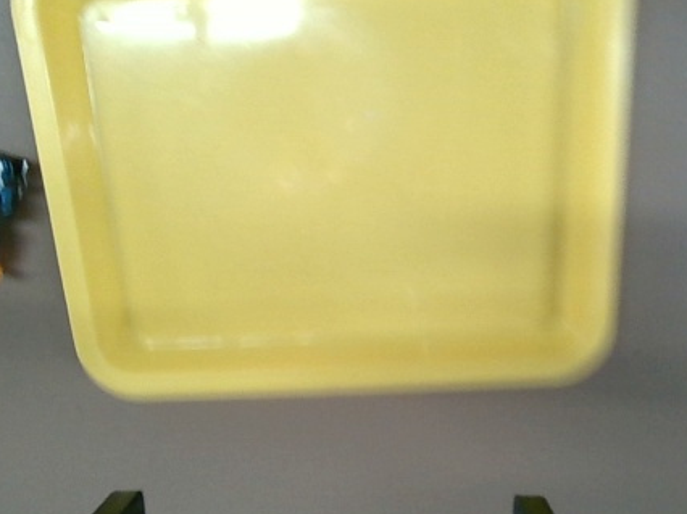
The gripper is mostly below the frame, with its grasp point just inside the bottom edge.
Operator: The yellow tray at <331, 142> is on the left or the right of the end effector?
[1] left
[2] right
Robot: [1] left
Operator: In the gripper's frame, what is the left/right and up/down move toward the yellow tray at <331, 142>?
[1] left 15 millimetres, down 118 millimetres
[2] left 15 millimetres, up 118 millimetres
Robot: [2] left 15 millimetres, up 118 millimetres
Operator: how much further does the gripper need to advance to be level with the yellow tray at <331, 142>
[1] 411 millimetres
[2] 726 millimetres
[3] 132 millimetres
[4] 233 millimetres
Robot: [4] 233 millimetres
